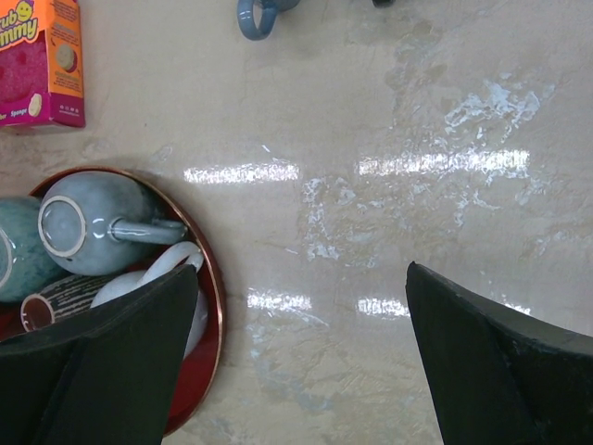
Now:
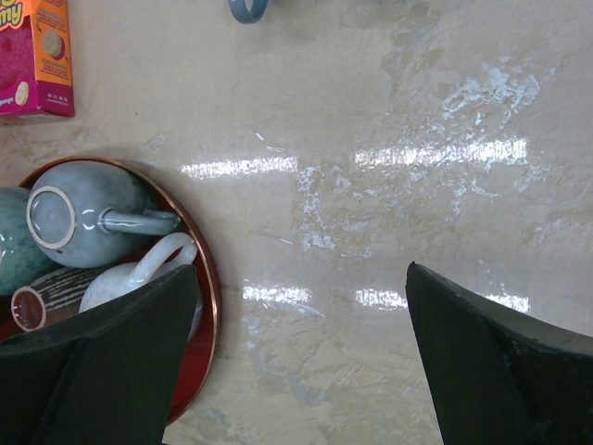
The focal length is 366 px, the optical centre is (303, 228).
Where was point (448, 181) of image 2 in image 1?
[451, 193]
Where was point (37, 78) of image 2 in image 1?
[50, 90]
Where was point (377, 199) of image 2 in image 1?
[381, 211]
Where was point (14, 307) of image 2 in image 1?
[23, 314]
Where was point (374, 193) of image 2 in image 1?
[378, 204]
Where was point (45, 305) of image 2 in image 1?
[54, 312]
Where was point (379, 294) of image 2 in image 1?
[382, 304]
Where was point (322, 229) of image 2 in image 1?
[327, 239]
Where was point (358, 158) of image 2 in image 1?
[362, 171]
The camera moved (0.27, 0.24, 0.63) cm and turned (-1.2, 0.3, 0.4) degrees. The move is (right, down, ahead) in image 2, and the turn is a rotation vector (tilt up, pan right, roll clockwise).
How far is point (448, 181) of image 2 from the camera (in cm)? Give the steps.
In image 1: (451, 193)
Lens distortion: small
Corrected for the turn = (451, 193) rotated by (1.2, -0.3, -0.4) degrees = (449, 184)
Parallax in y = 184 − 181 = 3 px, too small to triangulate
Depth by eye ≈ 29.1 cm
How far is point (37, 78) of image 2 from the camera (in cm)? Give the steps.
In image 1: (50, 90)
Lens distortion: small
Corrected for the turn = (50, 90) rotated by (1.2, -0.3, -0.4) degrees = (44, 82)
Parallax in x = 44 − 37 = 7 px, too small to triangulate
Depth by eye ≈ 35.4 cm
